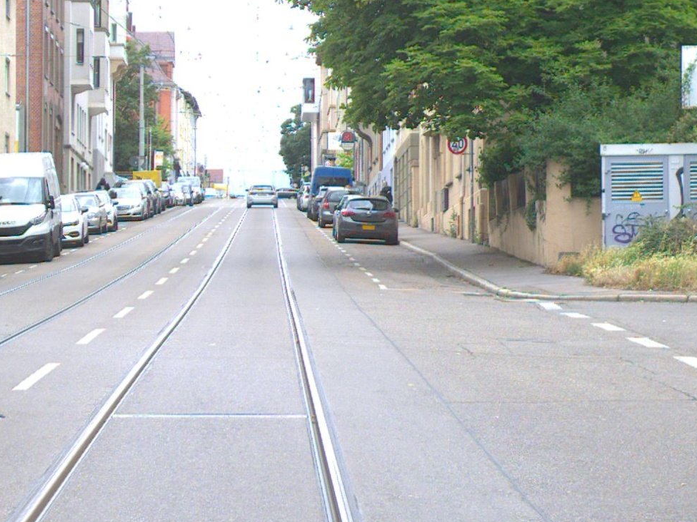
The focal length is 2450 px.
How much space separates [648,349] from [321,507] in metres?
14.1

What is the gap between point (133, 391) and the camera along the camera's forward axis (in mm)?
19085

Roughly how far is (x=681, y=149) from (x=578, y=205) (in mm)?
3322

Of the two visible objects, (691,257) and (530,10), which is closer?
(691,257)

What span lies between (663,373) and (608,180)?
2650 cm

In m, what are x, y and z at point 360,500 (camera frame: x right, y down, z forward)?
(0.06, 1.18, 12.18)

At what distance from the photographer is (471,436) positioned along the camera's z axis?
15966mm

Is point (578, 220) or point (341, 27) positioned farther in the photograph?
point (341, 27)

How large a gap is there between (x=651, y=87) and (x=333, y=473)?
40010 millimetres

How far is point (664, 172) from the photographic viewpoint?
152 ft

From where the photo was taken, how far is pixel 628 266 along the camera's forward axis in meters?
42.8

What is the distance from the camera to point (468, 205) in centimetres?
7552

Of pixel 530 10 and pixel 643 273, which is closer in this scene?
pixel 643 273

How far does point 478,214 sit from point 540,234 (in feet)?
59.5

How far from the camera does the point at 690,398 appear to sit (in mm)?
19650

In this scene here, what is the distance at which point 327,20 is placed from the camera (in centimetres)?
5829

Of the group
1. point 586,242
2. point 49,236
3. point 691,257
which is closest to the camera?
point 691,257

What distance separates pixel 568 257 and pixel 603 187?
1718mm

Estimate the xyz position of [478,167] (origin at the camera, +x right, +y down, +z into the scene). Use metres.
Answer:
(3.87, -2.74, 72.60)

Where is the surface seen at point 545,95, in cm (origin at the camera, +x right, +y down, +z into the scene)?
(417, -349, 5188)

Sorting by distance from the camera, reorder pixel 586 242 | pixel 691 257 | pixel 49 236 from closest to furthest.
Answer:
pixel 691 257, pixel 586 242, pixel 49 236

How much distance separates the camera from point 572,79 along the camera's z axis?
53.1 m

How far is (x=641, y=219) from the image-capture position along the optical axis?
4642 centimetres
